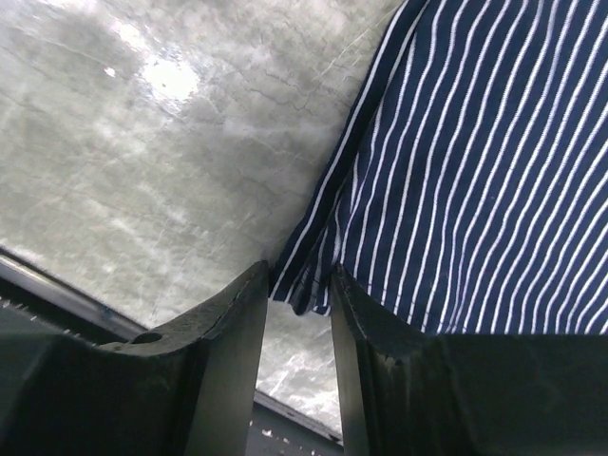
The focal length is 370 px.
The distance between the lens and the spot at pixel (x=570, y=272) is 16 centimeters.
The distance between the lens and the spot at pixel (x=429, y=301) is 16 centimeters.
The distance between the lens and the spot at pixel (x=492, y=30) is 12 centimeters.
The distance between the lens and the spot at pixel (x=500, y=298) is 17 centimeters.
